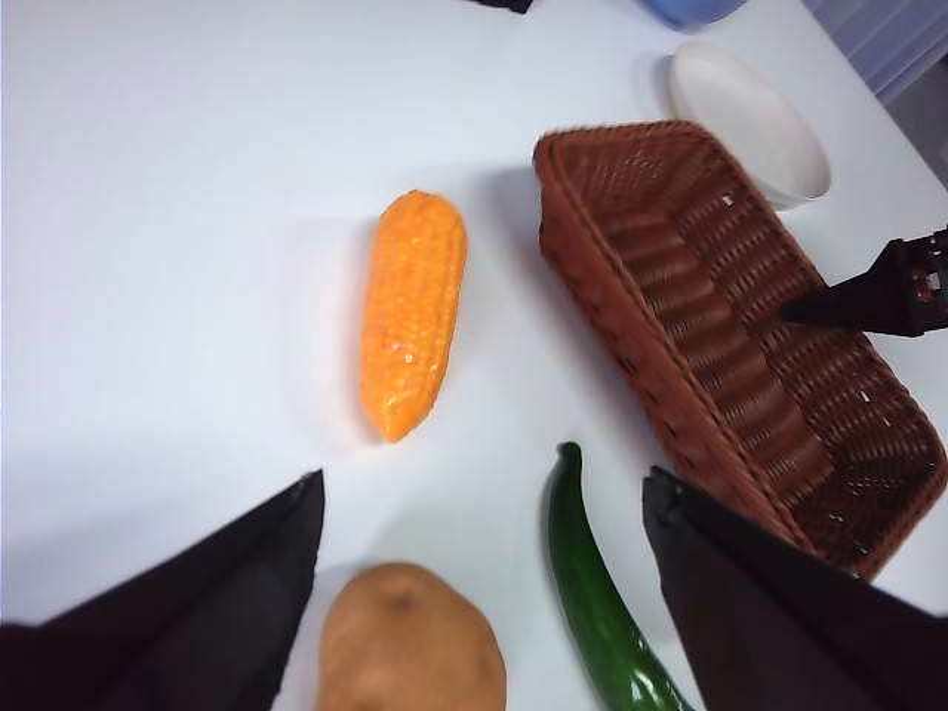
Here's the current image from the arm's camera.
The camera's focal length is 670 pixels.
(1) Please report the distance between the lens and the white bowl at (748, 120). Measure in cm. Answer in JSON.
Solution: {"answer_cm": 69.5}
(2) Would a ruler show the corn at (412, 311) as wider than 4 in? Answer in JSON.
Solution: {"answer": false}
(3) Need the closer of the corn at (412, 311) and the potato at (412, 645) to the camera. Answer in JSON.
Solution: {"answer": "potato"}
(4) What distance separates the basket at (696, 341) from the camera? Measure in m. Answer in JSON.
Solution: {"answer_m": 0.436}
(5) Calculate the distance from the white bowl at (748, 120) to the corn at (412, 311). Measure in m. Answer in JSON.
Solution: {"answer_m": 0.542}
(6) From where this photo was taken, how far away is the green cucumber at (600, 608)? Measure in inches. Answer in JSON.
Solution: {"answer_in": 11.7}
